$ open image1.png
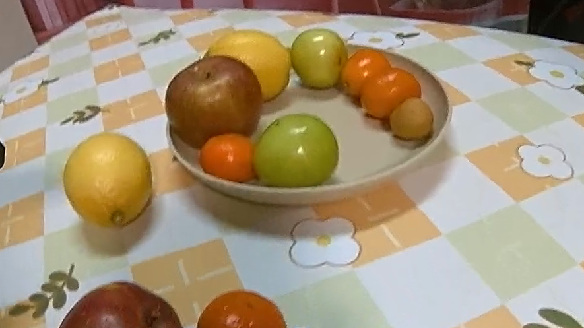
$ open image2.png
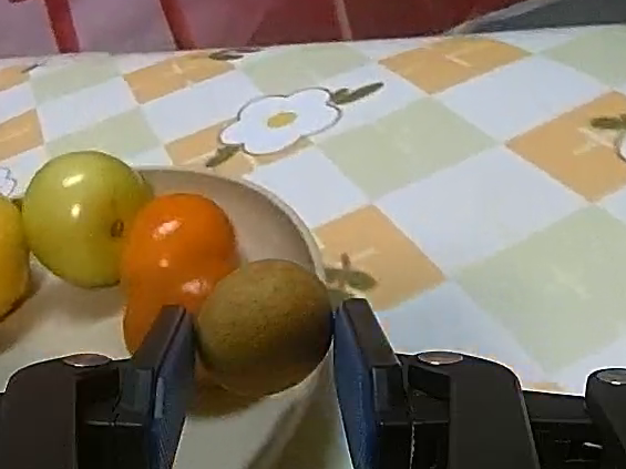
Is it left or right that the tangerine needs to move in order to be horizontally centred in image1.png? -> left
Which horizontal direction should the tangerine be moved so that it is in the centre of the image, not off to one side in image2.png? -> right
